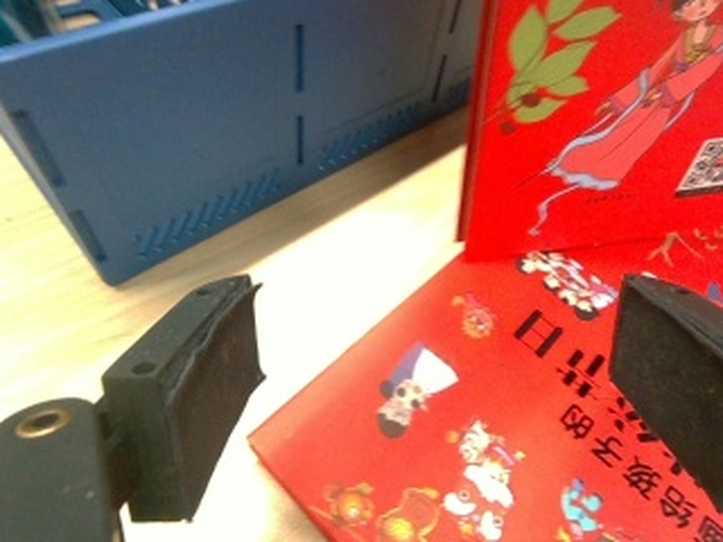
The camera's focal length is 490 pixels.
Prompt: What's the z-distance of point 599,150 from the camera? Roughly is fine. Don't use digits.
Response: six inches

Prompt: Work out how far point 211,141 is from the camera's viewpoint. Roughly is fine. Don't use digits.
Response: seven inches

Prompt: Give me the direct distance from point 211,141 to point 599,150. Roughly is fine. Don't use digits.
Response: five inches

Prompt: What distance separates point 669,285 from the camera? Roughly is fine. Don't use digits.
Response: three inches

